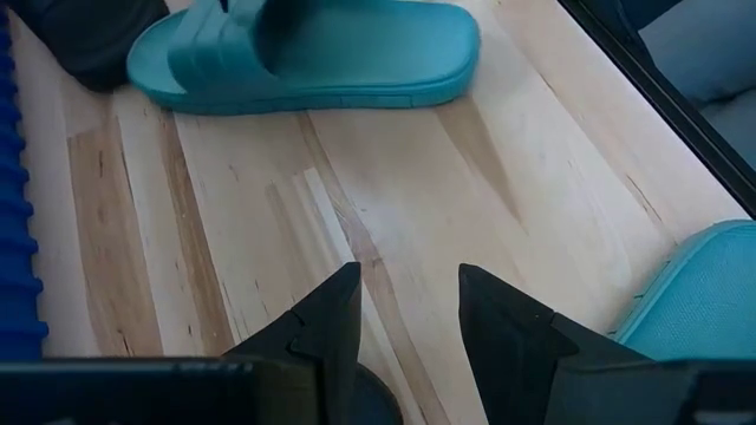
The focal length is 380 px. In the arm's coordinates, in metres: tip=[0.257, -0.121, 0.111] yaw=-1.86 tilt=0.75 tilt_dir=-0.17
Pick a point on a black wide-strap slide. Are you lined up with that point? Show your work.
Black wide-strap slide: pixel (88, 30)
Where the gripper would land, going straight down: (423, 331)
Error right in the image: about -0.258 m
Error up in the image: about 0.231 m
Image right, in the arm's axes = (cos(yaw), sin(yaw)) = (cos(-1.86), sin(-1.86)) = (-0.285, -0.958)
Image up, in the arm's axes = (-sin(yaw), cos(yaw)) = (0.958, -0.285)
Move = error right * image right + error up * image up = -0.258 * (-0.285, -0.958) + 0.231 * (0.958, -0.285) = (0.295, 0.181) m
Goal = tip + move = (0.257, -0.121) + (0.295, 0.181) = (0.552, 0.060) m
Distance to move = sqrt(0.295^2 + 0.181^2) = 0.346 m
Lined up (within 0.02 m)? 0.346 >= 0.02, so no
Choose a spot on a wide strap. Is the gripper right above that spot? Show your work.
Wide strap: pixel (216, 65)
Where the gripper would land, going straight down: (423, 331)
Error right in the image: about -0.132 m
Error up in the image: about 0.169 m
Image right, in the arm's axes = (cos(yaw), sin(yaw)) = (cos(-1.86), sin(-1.86)) = (-0.285, -0.958)
Image up, in the arm's axes = (-sin(yaw), cos(yaw)) = (0.958, -0.285)
Move = error right * image right + error up * image up = -0.132 * (-0.285, -0.958) + 0.169 * (0.958, -0.285) = (0.200, 0.078) m
Goal = tip + move = (0.257, -0.121) + (0.200, 0.078) = (0.457, -0.043) m
Distance to move = sqrt(0.200^2 + 0.078^2) = 0.215 m
Lined up (within 0.02 m)? 0.215 >= 0.02, so no
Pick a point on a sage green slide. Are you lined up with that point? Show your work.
Sage green slide: pixel (277, 54)
Where the gripper would land, going straight down: (423, 331)
Error right in the image: about -0.096 m
Error up in the image: about 0.189 m
Image right, in the arm's axes = (cos(yaw), sin(yaw)) = (cos(-1.86), sin(-1.86)) = (-0.285, -0.958)
Image up, in the arm's axes = (-sin(yaw), cos(yaw)) = (0.958, -0.285)
Move = error right * image right + error up * image up = -0.096 * (-0.285, -0.958) + 0.189 * (0.958, -0.285) = (0.208, 0.038) m
Goal = tip + move = (0.257, -0.121) + (0.208, 0.038) = (0.465, -0.083) m
Distance to move = sqrt(0.208^2 + 0.038^2) = 0.211 m
Lined up (within 0.02 m)? 0.211 >= 0.02, so no
